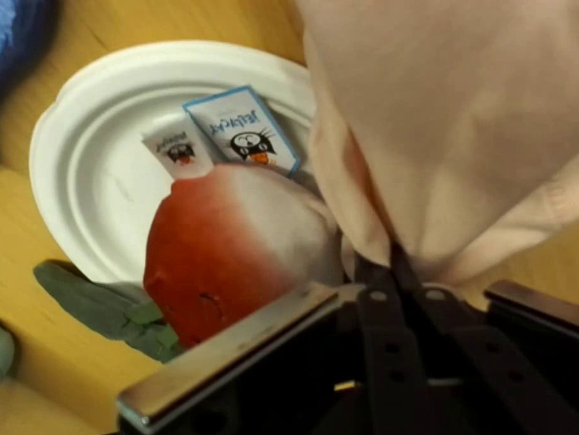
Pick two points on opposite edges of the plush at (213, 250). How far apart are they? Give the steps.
Physical span ≈ 6.9 cm
Edge pixels: (144, 280), (323, 205)
Span in the image = √((323 − 144)² + (280 − 205)²) = 194 px
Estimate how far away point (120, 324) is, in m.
0.25
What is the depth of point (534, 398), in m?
0.08
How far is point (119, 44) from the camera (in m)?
0.17
